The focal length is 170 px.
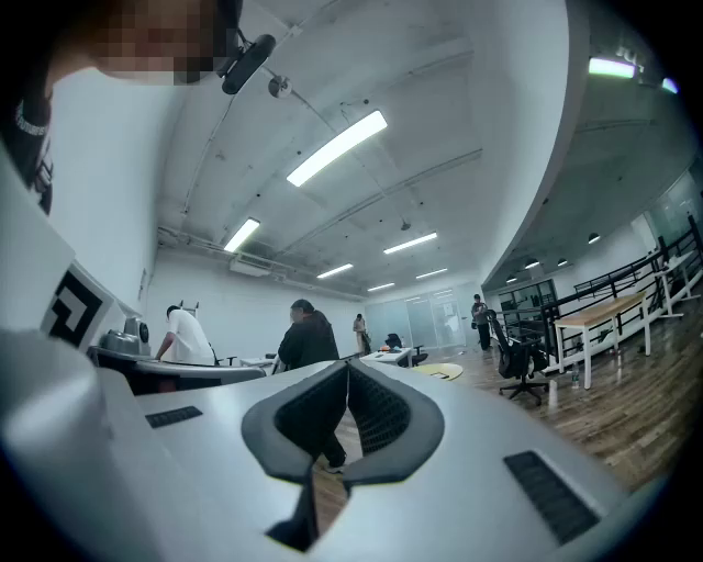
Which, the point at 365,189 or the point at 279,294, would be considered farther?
the point at 279,294

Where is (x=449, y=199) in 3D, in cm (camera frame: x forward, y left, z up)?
(325.0, -230.1, 181.0)

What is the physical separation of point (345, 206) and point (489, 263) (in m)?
4.22

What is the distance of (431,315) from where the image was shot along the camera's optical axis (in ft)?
20.56

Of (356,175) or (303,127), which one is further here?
(356,175)

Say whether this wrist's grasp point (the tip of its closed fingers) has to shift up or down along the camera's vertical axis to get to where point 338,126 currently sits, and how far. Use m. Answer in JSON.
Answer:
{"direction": "up", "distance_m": 1.858}

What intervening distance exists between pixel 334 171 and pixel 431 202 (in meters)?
2.35

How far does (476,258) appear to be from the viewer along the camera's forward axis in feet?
17.38

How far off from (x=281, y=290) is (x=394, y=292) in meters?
4.64

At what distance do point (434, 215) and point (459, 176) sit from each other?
1.31 meters

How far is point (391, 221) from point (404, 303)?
4.00 m

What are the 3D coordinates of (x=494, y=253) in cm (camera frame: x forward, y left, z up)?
(317.3, -345.7, 59.5)

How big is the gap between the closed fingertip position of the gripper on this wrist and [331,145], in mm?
1828

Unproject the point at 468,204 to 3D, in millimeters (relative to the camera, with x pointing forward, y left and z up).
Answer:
(3387, -2946, 1817)

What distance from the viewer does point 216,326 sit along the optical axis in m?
3.24

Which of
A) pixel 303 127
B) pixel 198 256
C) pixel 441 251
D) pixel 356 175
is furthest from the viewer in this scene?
pixel 441 251

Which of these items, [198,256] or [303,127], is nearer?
[303,127]

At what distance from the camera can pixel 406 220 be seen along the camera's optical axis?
13.113 feet

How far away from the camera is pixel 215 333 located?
3.18 m

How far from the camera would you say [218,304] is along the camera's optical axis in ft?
11.16

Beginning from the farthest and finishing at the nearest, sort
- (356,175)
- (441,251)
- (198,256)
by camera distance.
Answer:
1. (441,251)
2. (198,256)
3. (356,175)

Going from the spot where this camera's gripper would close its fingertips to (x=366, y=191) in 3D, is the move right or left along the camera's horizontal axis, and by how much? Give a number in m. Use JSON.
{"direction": "right", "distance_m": 0.308}

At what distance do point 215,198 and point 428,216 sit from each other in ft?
15.21

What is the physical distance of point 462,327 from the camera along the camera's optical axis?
5.61 m

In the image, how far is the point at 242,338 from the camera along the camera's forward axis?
144.28 inches

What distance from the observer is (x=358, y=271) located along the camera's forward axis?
727.3 centimetres

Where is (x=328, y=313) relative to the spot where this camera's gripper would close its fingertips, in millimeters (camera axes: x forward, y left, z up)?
(6438, 817, -1374)
